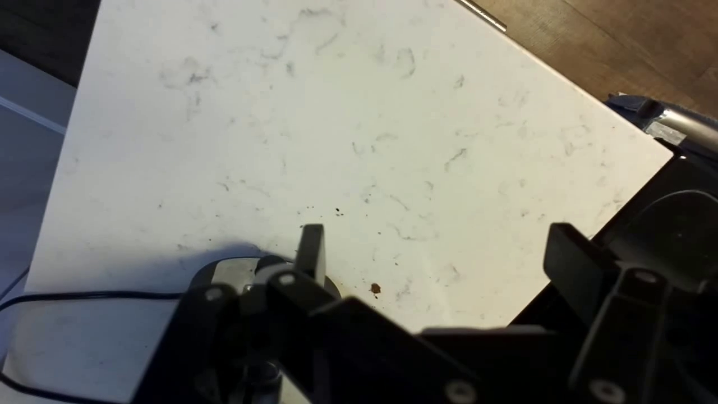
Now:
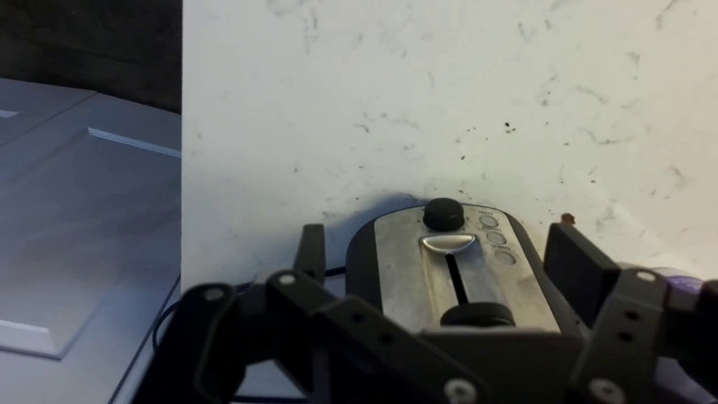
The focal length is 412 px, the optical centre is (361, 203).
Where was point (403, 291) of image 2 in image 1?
hidden
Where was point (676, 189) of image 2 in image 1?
[453, 281]
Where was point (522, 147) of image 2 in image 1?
[347, 228]
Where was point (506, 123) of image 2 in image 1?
[336, 208]
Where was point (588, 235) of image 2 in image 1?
[389, 303]
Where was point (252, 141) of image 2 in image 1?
[124, 175]
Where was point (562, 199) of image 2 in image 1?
[373, 272]
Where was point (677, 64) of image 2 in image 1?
[458, 197]
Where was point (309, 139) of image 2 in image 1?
[176, 184]
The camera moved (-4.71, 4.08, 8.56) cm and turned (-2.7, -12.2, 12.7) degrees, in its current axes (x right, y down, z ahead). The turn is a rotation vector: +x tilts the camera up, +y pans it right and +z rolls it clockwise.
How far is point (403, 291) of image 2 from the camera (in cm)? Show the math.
Match in image 1: hidden, so can't triangulate
Estimated depth ~ 24.4 cm
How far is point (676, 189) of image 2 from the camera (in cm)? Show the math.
Match in image 1: (453, 281)
Lens distortion: small
Without the rotation = (453, 281) rotated by (2.7, 12.2, -12.7) degrees = (564, 233)
Shift in x = 564 - 676 = -112 px
Pixels from centre = 564 - 361 = 203 px
Depth = (focal length * move right - pixels from centre * move ahead) / shift = (412 * (-4.71) - 203 * 8.56) / (-112) = (-1940.52 - 1737.68) / (-112) = -3678.2 / (-112) = 32.8 cm
